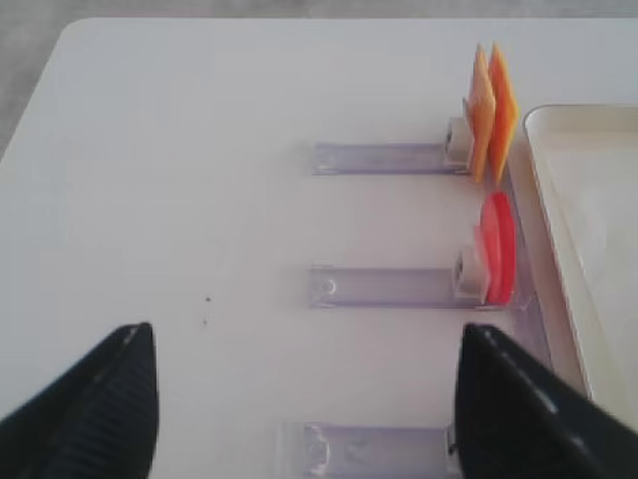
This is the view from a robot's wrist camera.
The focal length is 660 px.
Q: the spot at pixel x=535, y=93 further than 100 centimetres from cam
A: No.
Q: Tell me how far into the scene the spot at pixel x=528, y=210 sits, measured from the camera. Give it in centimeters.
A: Roughly 55.7 centimetres.
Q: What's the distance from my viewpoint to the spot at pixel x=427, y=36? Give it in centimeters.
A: Roughly 70.3 centimetres.
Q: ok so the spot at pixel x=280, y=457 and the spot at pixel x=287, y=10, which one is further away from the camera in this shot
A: The spot at pixel x=287, y=10.
